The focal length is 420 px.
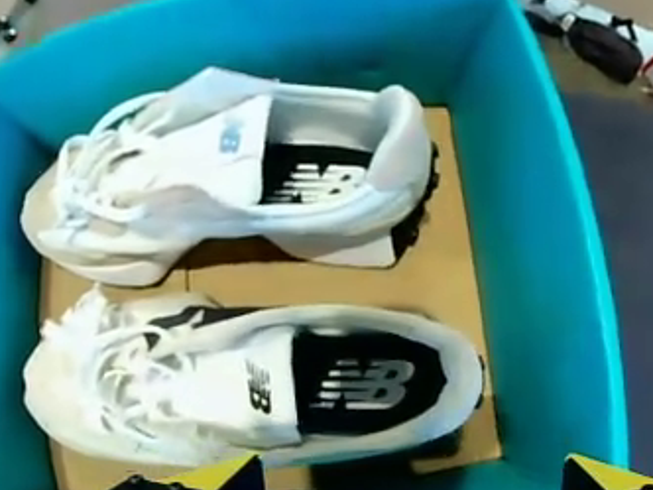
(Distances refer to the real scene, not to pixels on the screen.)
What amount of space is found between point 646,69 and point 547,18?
1.730 feet

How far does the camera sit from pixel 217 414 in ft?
0.566

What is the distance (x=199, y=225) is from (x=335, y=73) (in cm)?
15.5

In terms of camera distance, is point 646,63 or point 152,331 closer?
point 152,331

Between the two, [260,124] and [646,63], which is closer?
[260,124]

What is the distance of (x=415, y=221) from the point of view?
28.4 centimetres

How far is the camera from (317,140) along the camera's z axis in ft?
0.873

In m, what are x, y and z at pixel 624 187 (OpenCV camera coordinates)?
(0.275, -0.066, 0.317)

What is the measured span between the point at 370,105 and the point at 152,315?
0.166m

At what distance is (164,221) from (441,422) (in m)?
0.164

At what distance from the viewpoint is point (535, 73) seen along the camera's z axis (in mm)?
183

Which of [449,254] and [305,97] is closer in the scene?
[305,97]

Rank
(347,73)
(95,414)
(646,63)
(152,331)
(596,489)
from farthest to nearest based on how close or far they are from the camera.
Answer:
(646,63) > (347,73) > (152,331) > (95,414) > (596,489)

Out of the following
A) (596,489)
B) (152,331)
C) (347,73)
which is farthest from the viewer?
(347,73)

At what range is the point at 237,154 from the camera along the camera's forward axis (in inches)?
7.79

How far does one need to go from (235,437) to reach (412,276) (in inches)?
6.66

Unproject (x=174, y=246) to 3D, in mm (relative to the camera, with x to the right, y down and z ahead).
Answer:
(-92, -1, 239)

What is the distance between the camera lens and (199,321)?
205 millimetres

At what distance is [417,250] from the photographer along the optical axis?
29.3 cm

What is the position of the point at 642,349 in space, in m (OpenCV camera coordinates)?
(0.266, 0.082, 0.270)

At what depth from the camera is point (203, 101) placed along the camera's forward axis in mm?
217

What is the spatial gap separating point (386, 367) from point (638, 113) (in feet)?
1.295

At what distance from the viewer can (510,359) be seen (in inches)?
9.21
